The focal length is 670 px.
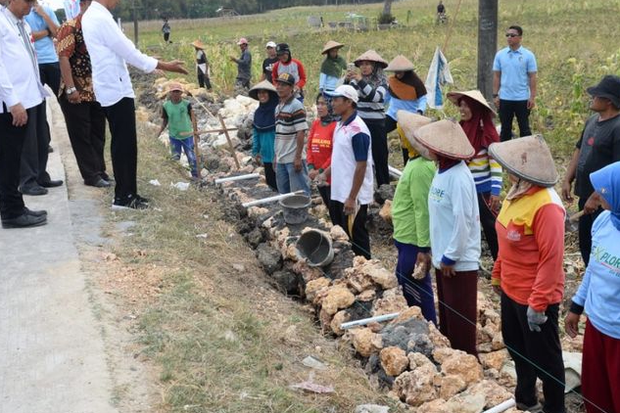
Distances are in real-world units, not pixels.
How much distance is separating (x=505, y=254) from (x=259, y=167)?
19.4ft

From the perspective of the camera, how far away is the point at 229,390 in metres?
3.41

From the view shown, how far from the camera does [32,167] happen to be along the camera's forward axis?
632cm

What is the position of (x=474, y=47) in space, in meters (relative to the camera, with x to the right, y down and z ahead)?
(5.51, -5.33, 22.09)

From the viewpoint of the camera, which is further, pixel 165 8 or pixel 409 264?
pixel 165 8

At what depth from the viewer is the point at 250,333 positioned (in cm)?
412

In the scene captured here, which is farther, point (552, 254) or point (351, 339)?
point (351, 339)

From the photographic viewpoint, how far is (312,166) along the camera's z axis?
6768 mm

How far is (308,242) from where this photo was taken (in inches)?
237

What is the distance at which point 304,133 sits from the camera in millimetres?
6943

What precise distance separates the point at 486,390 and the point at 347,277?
199 cm

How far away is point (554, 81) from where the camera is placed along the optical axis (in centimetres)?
1453

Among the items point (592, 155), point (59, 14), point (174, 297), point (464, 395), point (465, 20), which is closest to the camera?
point (464, 395)

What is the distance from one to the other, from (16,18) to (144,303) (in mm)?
2968

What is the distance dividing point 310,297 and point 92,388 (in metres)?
2.45

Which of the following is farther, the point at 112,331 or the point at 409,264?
the point at 409,264

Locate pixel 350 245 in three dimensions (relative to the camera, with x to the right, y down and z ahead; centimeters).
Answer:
(36, 34, 589)

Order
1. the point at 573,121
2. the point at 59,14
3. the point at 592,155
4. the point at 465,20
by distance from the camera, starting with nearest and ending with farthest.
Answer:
the point at 592,155
the point at 573,121
the point at 465,20
the point at 59,14

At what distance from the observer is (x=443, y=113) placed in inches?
436

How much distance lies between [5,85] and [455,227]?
345 centimetres

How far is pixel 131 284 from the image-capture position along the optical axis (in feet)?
15.0

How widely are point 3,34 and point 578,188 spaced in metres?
4.75

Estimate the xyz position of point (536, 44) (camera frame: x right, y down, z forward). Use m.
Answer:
(7.29, -5.22, 21.20)
